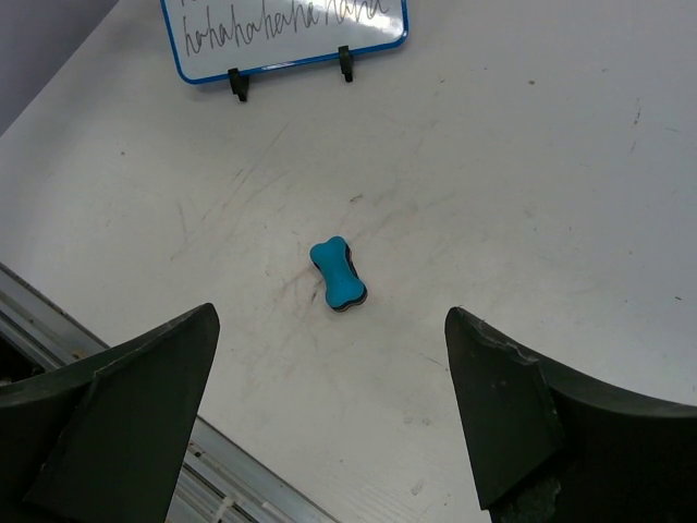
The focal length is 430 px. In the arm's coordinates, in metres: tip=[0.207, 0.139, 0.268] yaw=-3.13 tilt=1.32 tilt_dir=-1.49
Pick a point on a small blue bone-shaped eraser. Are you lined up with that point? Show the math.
Small blue bone-shaped eraser: pixel (330, 256)
Spot straight below the gripper: (413, 403)
Error right in the image ≈ -0.072 m
Error up in the image ≈ 0.139 m
Image right, in the arm's axes = (cos(yaw), sin(yaw)) = (cos(-3.13), sin(-3.13)) = (-1.000, -0.012)
Image up, in the arm's axes = (-sin(yaw), cos(yaw)) = (0.012, -1.000)
Move = error right × image right + error up × image up = -0.072 × (-1.000, -0.012) + 0.139 × (0.012, -1.000) = (0.074, -0.138) m
New position = tip + move = (0.207, 0.139) + (0.074, -0.138) = (0.281, 0.001) m
Distance to move = √(0.074² + (-0.138)²) = 0.157 m
Lined up (within 0.02 m)? 0.157 ≥ 0.02, so no
